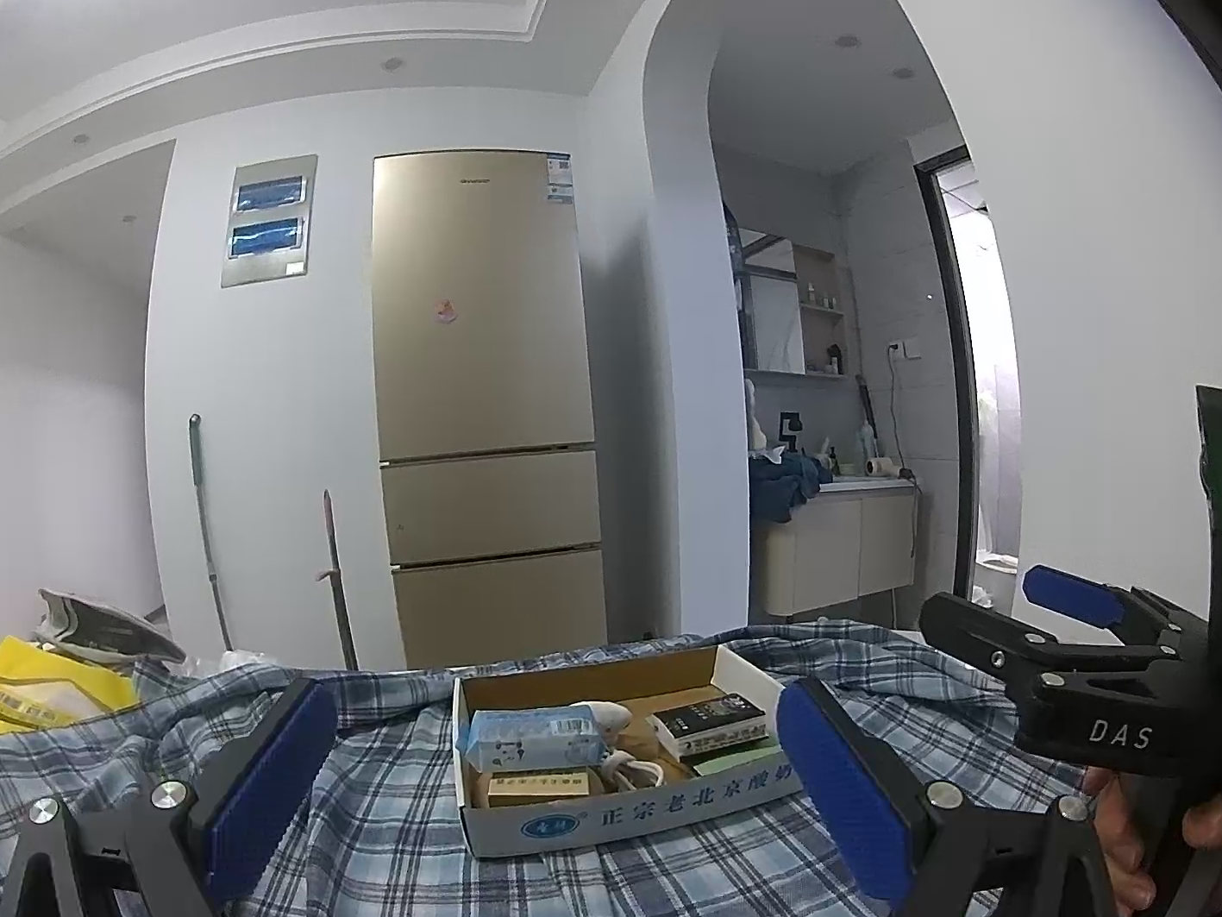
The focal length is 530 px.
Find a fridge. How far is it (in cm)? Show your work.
Pixel: (479, 340)
Edges: (377, 413), (589, 399)
Span in the image = sqrt((589 - 377)**2 + (413 - 399)**2) = 212 px
Actual span ~ 51.8 cm
Distance from the camera = focal length * actual span / span in the image = 530 * 51.8 / 212 = 129.5 cm
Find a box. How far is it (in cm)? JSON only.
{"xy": [680, 678], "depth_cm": 46.3}
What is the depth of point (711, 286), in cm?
140.5
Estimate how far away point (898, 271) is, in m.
1.737
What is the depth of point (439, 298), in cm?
117.0
